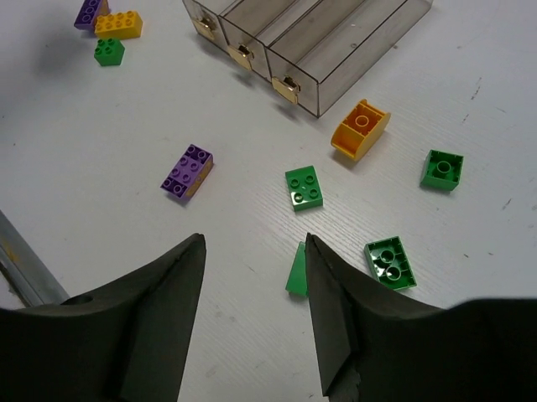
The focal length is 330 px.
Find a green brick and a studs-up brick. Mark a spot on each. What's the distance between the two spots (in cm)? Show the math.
Green brick: pixel (387, 259), depth: about 31.3 cm
Studs-up brick: pixel (122, 25), depth: about 47.8 cm
Offset across the image: about 45.7 cm
Depth offset = 47.8 - 31.3 = 16.5 cm
Straight-line distance = sqrt(offset across the image^2 + depth offset^2) = sqrt(45.7^2 + 16.5^2) = 48.6 cm
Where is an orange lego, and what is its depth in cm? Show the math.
Pixel: (358, 131)
Opposite edges: (342, 152), (377, 109)
Span in pixels = sqrt((377 - 342)^2 + (152 - 109)^2) = 55 px
Real span: about 5.5 cm
Distance from the camera = focal length * real span / span in pixels = 330 * 5.5 / 55 = 33.0 cm
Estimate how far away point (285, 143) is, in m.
0.387
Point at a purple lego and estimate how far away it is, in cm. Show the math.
Pixel: (193, 167)
Opposite edges: (174, 194), (204, 151)
Span in pixels = sqrt((204 - 174)^2 + (194 - 151)^2) = 52 px
Real span: about 6.1 cm
Distance from the camera = focal length * real span / span in pixels = 330 * 6.1 / 52 = 38.7 cm
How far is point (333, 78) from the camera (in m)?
0.347
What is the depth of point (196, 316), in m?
0.335
